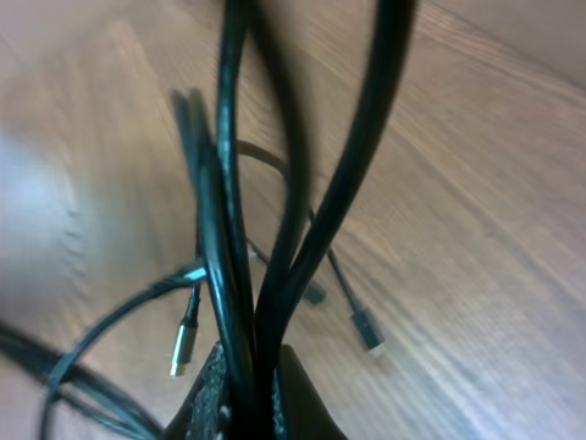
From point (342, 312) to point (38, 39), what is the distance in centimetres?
78.6

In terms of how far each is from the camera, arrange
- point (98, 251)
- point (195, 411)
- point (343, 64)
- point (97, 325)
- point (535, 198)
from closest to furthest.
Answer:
point (195, 411), point (535, 198), point (97, 325), point (98, 251), point (343, 64)

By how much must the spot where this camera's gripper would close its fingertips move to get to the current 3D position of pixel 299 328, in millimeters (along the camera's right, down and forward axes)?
(12, 57, 243)

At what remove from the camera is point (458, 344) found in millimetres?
303

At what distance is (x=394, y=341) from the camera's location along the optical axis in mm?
315

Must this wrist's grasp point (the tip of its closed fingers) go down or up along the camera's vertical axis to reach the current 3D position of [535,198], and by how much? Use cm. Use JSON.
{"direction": "up", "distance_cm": 5.3}

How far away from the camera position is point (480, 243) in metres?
0.34

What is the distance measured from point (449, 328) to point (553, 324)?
0.07 metres

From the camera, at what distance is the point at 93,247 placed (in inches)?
17.56

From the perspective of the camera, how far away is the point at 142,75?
0.62 metres

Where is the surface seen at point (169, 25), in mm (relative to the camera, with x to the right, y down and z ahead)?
(-222, -348, 689)

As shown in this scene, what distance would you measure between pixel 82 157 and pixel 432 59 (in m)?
0.48

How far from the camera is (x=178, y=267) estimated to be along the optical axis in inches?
15.80

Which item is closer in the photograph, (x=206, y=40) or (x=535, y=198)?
(x=535, y=198)

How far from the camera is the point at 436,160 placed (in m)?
0.40

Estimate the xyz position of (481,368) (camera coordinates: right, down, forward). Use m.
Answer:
(0.134, 0.106, 0.292)

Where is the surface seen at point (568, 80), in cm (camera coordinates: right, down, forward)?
(27.3, -13.9, 41.0)

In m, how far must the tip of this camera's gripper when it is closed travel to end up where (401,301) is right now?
0.26

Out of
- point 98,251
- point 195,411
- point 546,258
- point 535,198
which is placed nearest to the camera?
point 195,411

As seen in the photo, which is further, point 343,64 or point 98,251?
point 343,64

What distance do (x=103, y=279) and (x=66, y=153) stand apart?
25.0cm

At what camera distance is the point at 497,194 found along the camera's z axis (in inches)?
14.22

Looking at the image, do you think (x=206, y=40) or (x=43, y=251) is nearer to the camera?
(x=43, y=251)

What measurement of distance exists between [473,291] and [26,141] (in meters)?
0.66

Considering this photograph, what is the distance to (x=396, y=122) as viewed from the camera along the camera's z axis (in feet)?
1.43

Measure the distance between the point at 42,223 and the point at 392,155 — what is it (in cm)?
44.0

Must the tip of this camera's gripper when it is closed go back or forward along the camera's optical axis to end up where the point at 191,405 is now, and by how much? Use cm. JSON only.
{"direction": "back", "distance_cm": 3.1}
